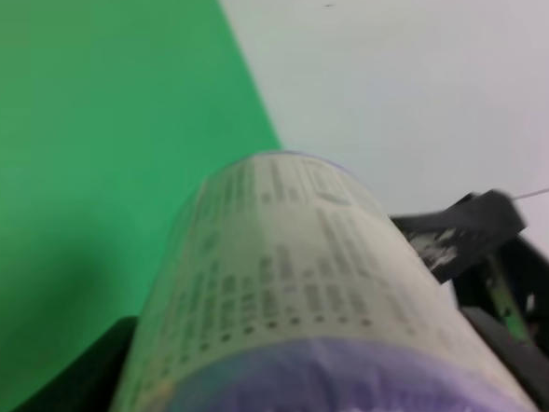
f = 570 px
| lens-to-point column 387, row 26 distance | 63.0cm. |
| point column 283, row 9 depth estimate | 63.2cm. |
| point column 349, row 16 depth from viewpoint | 63.2cm. |
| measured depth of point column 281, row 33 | 64.8cm. |
